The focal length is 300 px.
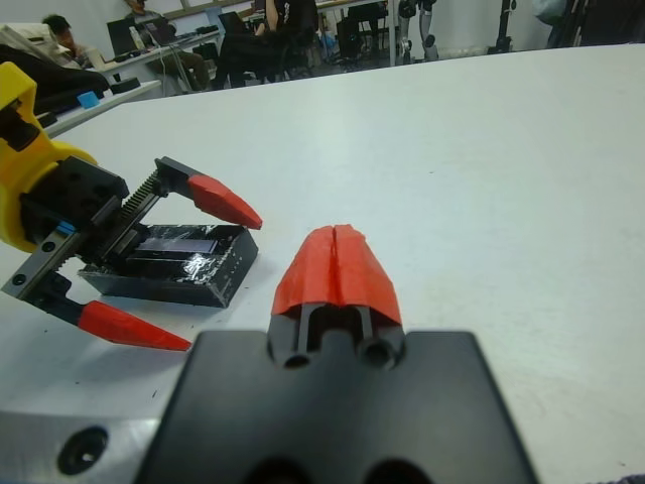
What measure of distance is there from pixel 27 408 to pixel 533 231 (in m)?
0.313

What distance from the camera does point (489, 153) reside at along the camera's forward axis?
274mm

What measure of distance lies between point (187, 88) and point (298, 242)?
331.2cm

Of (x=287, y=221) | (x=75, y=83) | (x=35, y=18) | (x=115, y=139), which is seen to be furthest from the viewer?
(x=35, y=18)

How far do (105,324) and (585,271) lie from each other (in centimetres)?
25.2

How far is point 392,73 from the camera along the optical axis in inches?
22.33

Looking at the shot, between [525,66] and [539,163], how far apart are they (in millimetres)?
332

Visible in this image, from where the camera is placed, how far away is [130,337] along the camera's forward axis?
15.2 centimetres

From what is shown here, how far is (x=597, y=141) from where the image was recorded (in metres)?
0.258

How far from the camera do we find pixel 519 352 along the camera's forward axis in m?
0.135

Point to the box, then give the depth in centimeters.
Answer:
(192, 278), 18.3 centimeters

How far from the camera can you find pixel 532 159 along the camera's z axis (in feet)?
0.831

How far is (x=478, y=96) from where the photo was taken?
0.391 m

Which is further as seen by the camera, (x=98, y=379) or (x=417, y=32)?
(x=417, y=32)

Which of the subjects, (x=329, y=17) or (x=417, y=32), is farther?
(x=329, y=17)

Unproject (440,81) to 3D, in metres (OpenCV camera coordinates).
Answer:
(0.172, -0.285, 0.475)

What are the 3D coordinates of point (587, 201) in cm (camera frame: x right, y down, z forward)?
(17.3, -4.1, 20.3)

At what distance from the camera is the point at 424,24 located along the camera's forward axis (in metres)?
2.525
